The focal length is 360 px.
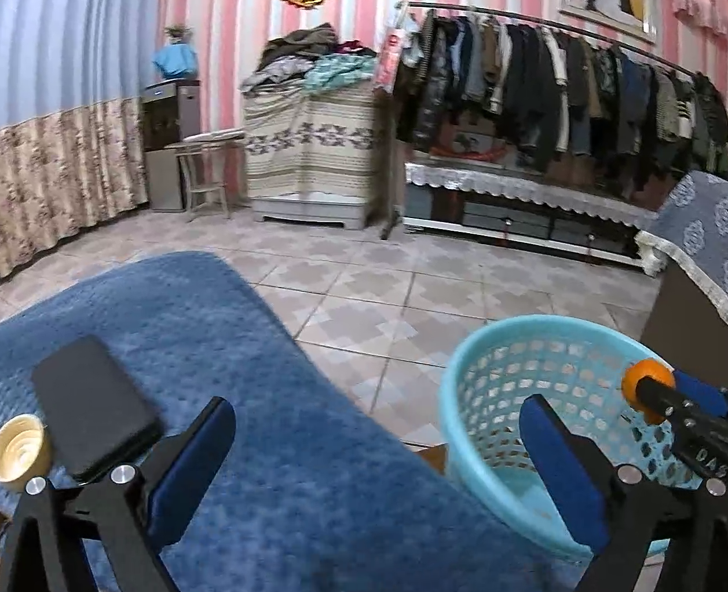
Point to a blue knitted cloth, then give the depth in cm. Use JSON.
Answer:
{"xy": [271, 489], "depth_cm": 17.3}

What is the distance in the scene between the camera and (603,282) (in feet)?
5.266

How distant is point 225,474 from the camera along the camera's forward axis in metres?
0.177

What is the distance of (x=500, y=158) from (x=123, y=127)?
109.24 inches

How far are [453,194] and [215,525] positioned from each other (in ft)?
6.473

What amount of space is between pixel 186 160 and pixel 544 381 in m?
2.709

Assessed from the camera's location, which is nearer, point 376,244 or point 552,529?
point 552,529

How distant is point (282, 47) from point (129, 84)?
1441mm

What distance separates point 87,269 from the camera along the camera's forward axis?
61.93 inches

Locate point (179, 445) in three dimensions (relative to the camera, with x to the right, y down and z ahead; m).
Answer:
(-0.048, 0.038, 0.078)

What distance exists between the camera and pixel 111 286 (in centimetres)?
33.3

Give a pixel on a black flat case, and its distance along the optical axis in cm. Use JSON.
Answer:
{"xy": [92, 405], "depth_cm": 18.9}

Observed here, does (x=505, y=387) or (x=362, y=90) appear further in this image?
(x=362, y=90)

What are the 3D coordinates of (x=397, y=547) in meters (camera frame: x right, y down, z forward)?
(0.016, 0.125, 0.146)

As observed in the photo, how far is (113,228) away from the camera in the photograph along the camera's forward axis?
2176 mm

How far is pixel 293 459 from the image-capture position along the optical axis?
19.3 centimetres

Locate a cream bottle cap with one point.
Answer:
(19,451)

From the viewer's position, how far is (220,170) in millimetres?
2356

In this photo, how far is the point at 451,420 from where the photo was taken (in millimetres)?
213

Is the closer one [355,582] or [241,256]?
[355,582]
